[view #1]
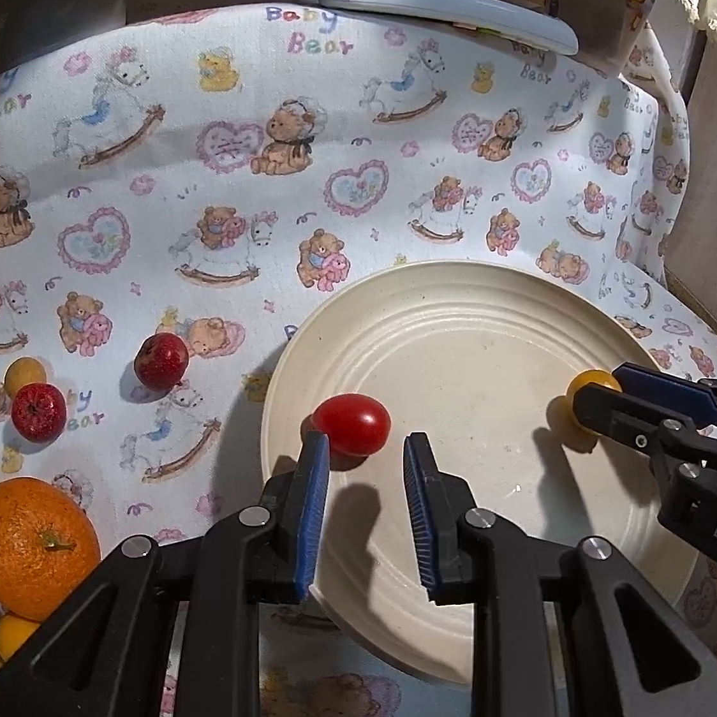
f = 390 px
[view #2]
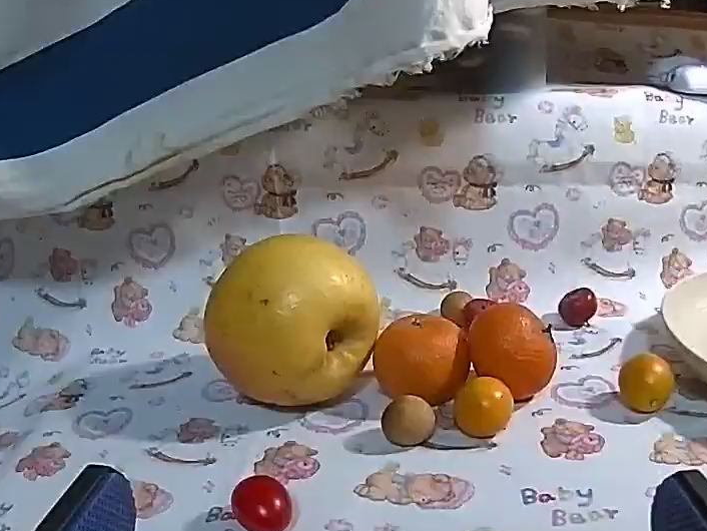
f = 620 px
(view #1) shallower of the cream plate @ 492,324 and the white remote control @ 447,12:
the white remote control
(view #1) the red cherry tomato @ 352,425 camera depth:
13.4 cm
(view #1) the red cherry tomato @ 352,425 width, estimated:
2.9 cm
